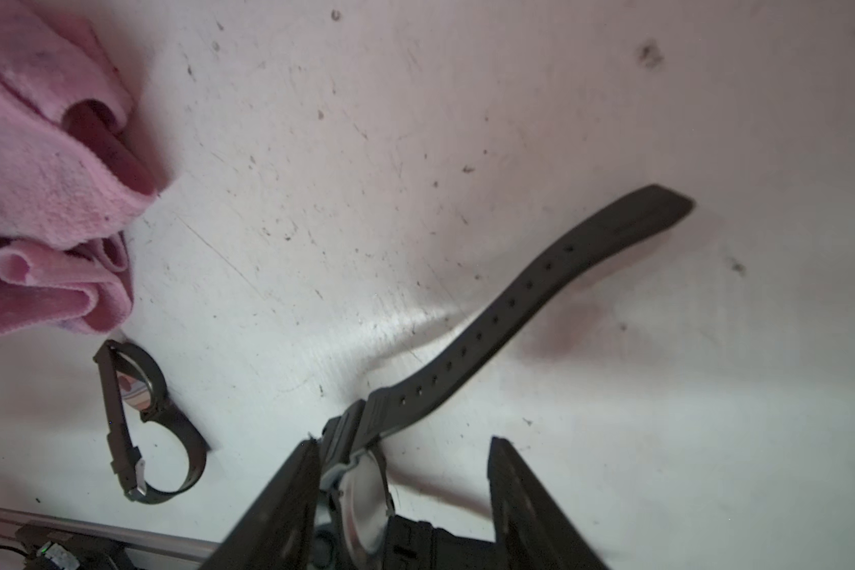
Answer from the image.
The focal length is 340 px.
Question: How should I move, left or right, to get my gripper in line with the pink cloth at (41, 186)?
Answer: left

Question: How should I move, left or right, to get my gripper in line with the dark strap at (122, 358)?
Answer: left

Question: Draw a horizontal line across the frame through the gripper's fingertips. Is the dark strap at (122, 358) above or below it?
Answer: above

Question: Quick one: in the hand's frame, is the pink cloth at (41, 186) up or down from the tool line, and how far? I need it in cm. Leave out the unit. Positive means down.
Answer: -5.3

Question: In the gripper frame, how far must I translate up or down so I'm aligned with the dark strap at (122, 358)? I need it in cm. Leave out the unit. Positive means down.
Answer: 4.4

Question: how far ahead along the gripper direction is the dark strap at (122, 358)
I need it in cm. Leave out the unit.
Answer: 8.8

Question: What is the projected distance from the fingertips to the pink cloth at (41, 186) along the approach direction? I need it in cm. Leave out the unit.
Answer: 7.2

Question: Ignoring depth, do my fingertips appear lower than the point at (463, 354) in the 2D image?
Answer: yes

